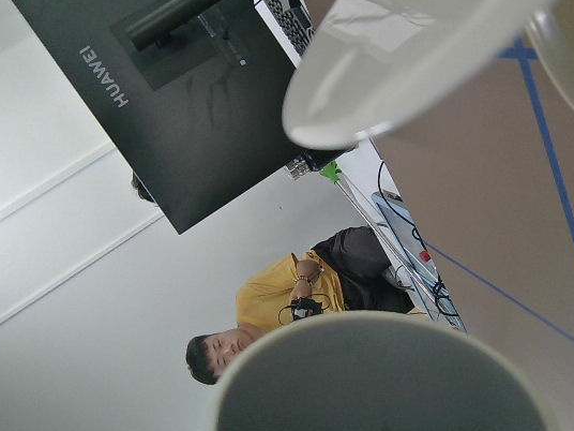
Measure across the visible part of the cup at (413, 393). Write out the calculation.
Real size ~ 8.6 cm
Endpoints: (220, 393), (537, 393)
Apparent size = 537 - 220 = 317 px
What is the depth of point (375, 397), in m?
0.159
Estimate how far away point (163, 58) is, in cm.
79.4
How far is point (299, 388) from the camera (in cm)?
15.1
